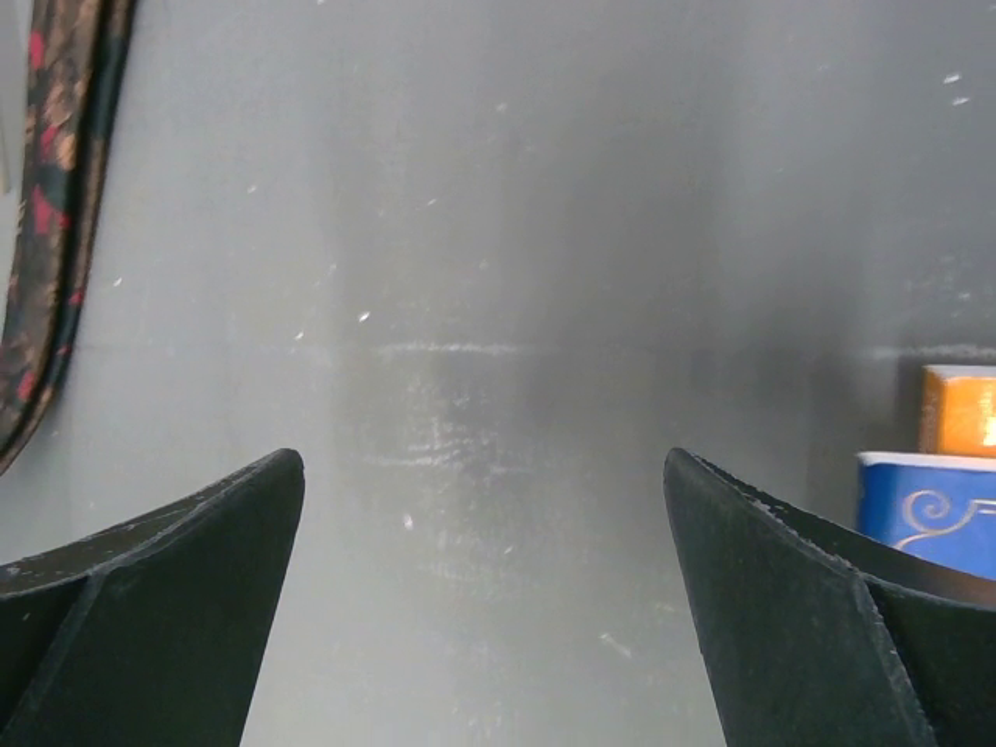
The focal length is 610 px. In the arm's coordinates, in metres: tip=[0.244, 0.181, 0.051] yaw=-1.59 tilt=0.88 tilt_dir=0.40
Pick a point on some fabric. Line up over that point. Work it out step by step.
Fabric: pixel (78, 45)
Where the gripper would land: (542, 434)
Gap right in the image ≈ -0.185 m
Gap up in the image ≈ 0.138 m
Image right, in the arm's axes = (cos(yaw), sin(yaw)) = (cos(-1.59), sin(-1.59)) = (-0.019, -1.000)
Image up, in the arm's axes = (-sin(yaw), cos(yaw)) = (1.000, -0.019)
Move = gap right × image right + gap up × image up = -0.185 × (-0.019, -1.000) + 0.138 × (1.000, -0.019) = (0.142, 0.182) m
New position = tip + move = (0.244, 0.181) + (0.142, 0.182) = (0.386, 0.363) m
Distance to move = √(0.142² + 0.182²) = 0.231 m
Already lined up (within 0.02 m)? 0.231 ≥ 0.02, so no
